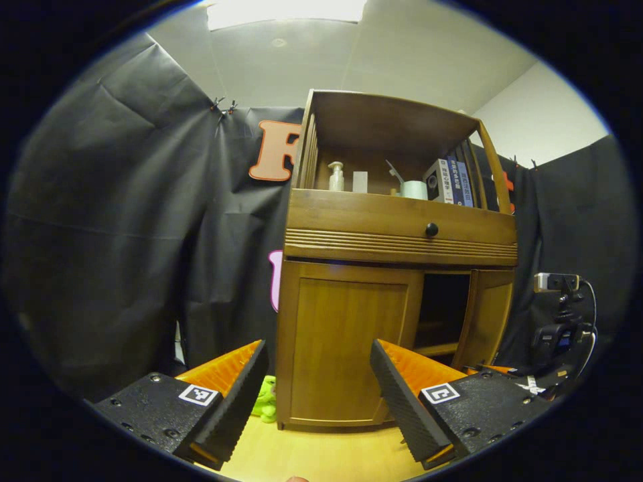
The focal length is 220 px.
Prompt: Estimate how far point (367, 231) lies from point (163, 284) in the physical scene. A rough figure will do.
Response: Roughly 57 cm

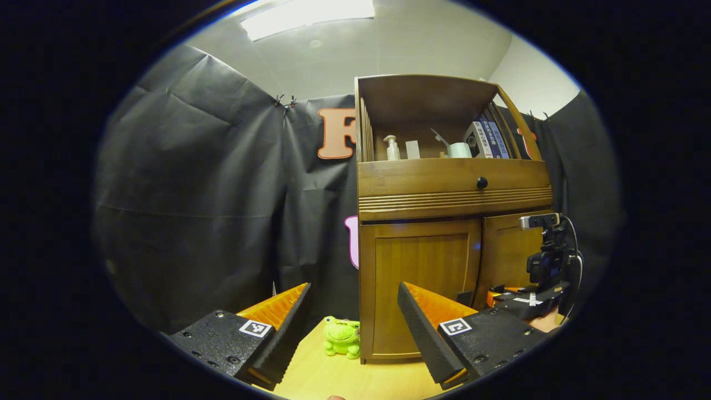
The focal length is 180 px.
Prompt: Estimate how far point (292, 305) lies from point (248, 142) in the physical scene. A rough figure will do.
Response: Roughly 70 cm

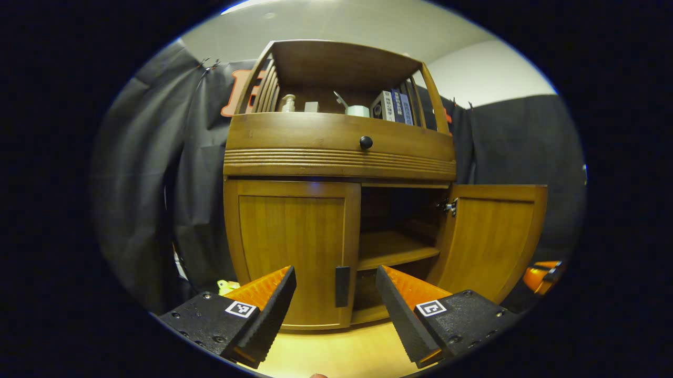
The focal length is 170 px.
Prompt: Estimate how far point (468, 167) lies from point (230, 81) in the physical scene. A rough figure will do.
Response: Roughly 162 cm

